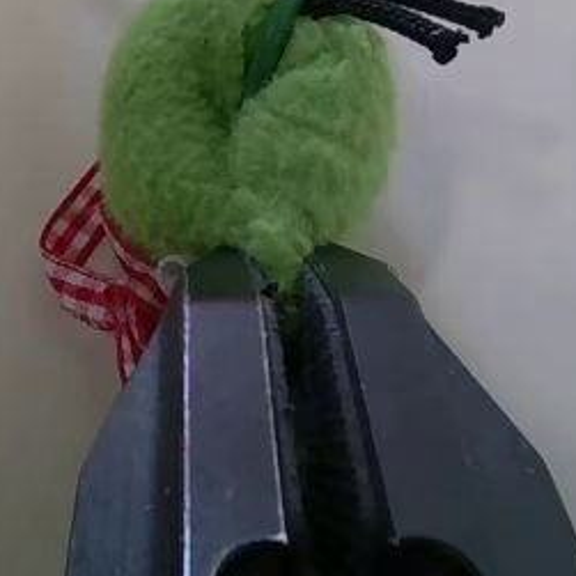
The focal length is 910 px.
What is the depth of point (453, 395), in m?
0.068
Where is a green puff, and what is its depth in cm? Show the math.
Location: (267, 175)
Edges: (117, 50), (369, 207)
Span in pixels = sqrt((369 - 117)^2 + (207 - 50)^2) = 297 px
True span ≈ 3.3 cm
Distance from the camera = focal length * true span / span in pixels = 910 * 3.3 / 297 = 10.1 cm
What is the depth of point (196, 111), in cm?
9.8
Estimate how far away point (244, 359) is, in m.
0.070
